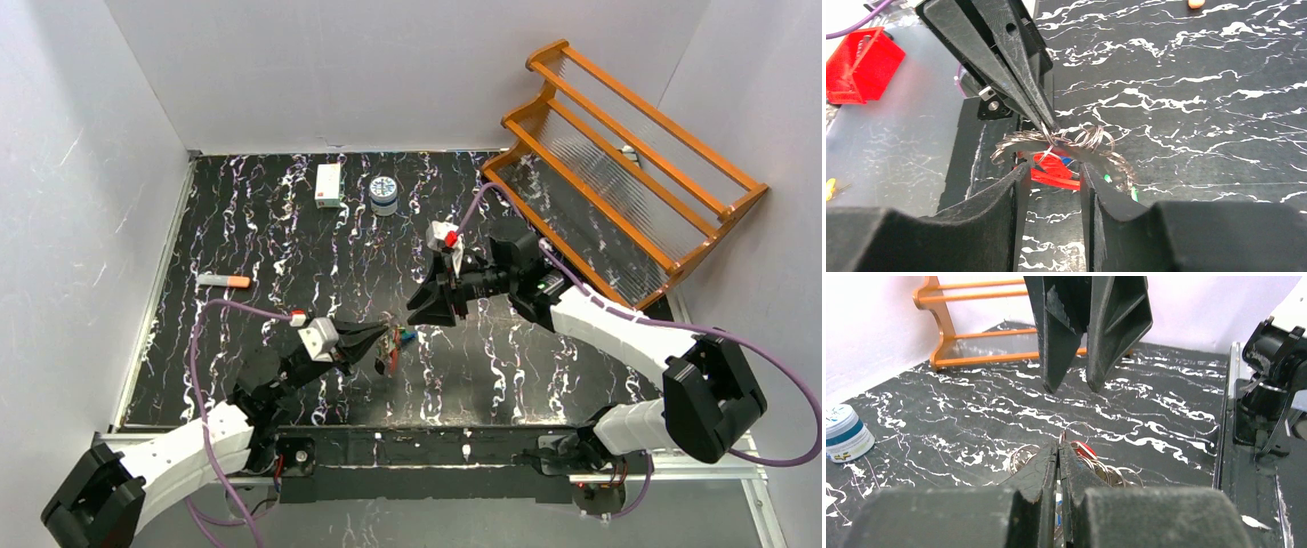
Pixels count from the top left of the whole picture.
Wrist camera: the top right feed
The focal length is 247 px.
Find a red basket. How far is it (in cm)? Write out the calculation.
Position in the image: (860, 65)
Edges: (835, 104), (886, 35)
Span in the image = √((886 - 835)² + (104 - 35)²) = 86 px
Actual span ≈ 20.0 cm
Distance = focal length × actual span / span in the image = 247 × 20.0 / 86 = 57.4 cm
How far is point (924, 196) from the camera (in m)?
0.41
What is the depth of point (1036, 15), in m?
0.54
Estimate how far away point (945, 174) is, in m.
0.41
